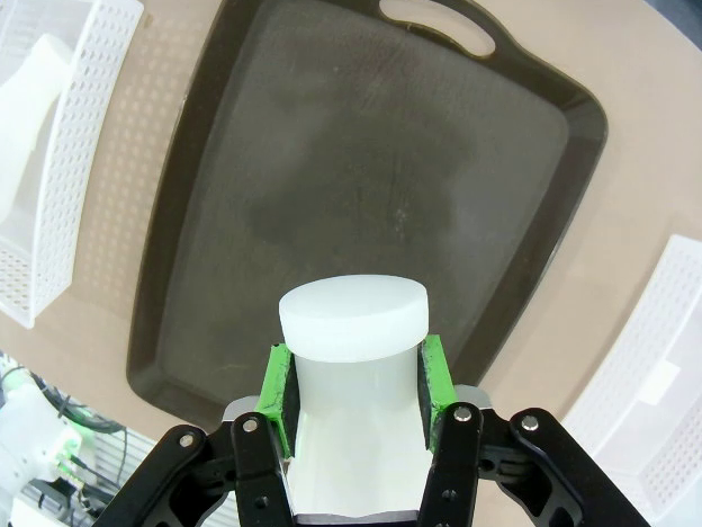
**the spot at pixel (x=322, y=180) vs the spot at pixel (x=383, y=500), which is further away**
Of the spot at pixel (x=322, y=180) and the spot at pixel (x=383, y=500), the camera is farther from the spot at pixel (x=322, y=180).

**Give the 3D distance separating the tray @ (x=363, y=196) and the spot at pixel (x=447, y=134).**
A straight line from the tray @ (x=363, y=196) to the spot at pixel (x=447, y=134) would be 0.076 meters long.

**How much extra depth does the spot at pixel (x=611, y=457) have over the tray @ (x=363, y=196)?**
The distance from the camera to the spot at pixel (x=611, y=457) exceeds that to the tray @ (x=363, y=196) by 0.083 meters.

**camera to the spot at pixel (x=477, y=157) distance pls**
The depth at the spot at pixel (x=477, y=157) is 0.284 meters.

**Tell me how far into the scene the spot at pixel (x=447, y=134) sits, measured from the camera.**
The spot at pixel (x=447, y=134) appears at a camera distance of 0.280 meters.

